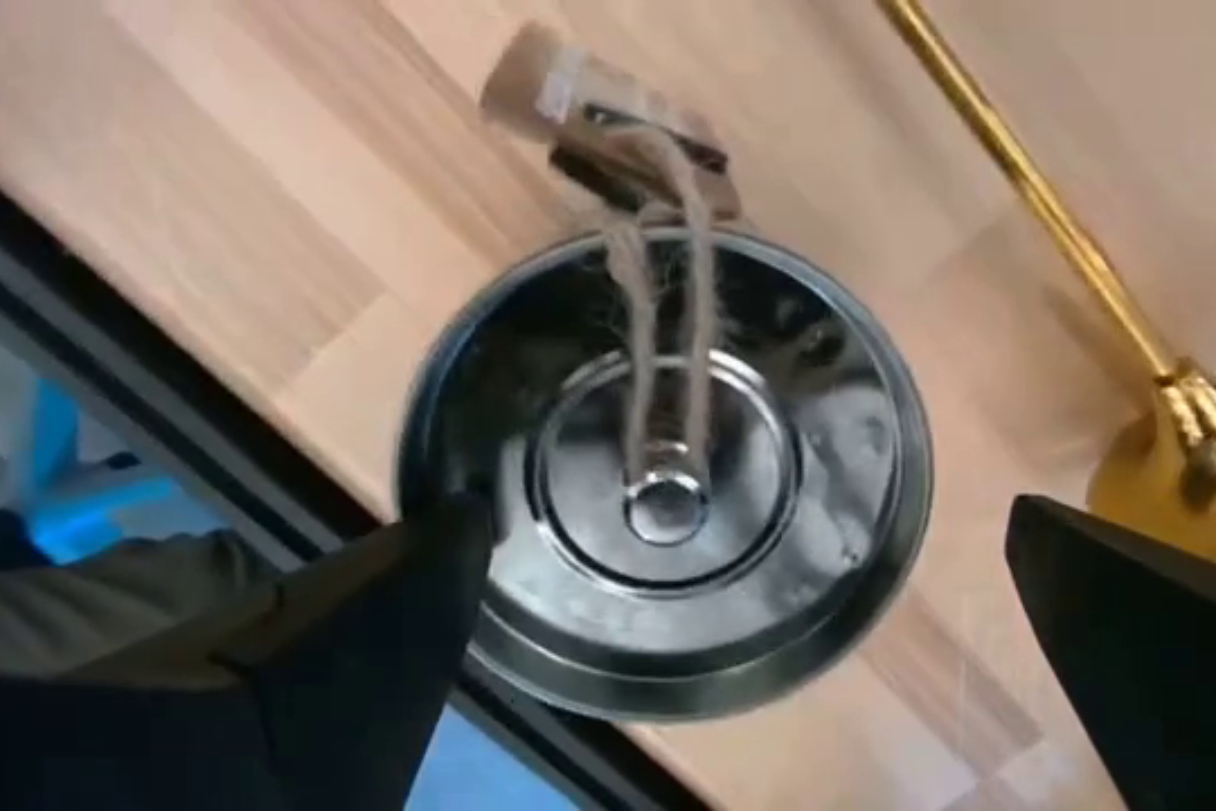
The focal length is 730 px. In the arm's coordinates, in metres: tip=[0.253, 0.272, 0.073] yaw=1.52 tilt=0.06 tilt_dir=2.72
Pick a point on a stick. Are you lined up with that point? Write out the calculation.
Stick: pixel (1097, 269)
Going straight down, the gripper lands at: (758, 525)
Error right in the image ≈ 0.085 m
Error up in the image ≈ 0.029 m
Image right, in the arm's axes = (cos(yaw), sin(yaw)) = (cos(1.52), sin(1.52)) = (0.051, 0.999)
Image up, in the arm's axes = (-sin(yaw), cos(yaw)) = (-0.999, 0.051)
Move = error right × image right + error up × image up = 0.085 × (0.051, 0.999) + 0.029 × (-0.999, 0.051) = (-0.025, 0.086) m
Target = tip + move = (0.253, 0.272) + (-0.025, 0.086) = (0.228, 0.358) m
Distance to move = √((-0.025)² + 0.086²) = 0.090 m
Lined up (within 0.02 m)? 0.090 ≥ 0.02, so no
